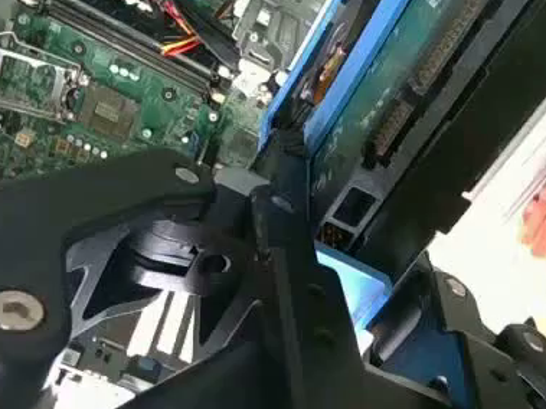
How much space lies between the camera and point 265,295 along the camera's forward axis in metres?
0.092

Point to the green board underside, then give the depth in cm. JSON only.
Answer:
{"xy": [432, 41], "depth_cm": 10.9}

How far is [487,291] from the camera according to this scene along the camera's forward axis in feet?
1.845

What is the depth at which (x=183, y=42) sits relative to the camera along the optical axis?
1.244ft

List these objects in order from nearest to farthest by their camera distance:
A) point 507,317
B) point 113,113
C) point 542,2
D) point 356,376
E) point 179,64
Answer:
point 356,376 → point 542,2 → point 179,64 → point 113,113 → point 507,317

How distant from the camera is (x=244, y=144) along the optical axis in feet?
1.581

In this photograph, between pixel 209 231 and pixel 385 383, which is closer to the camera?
pixel 385 383

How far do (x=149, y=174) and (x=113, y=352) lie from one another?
0.378 metres

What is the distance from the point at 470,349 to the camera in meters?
0.095

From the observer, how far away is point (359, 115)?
0.423 feet

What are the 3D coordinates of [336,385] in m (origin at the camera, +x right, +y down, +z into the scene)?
(0.008, 0.023, 0.072)

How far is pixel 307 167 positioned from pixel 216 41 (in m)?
0.250

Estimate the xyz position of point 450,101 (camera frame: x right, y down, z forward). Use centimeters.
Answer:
(3.5, -2.0, 11.1)

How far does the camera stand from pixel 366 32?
137 mm

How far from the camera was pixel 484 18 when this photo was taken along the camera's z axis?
104 millimetres

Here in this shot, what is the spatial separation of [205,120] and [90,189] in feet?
1.274

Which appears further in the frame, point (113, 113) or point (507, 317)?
point (507, 317)

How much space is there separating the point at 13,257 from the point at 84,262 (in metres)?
0.016
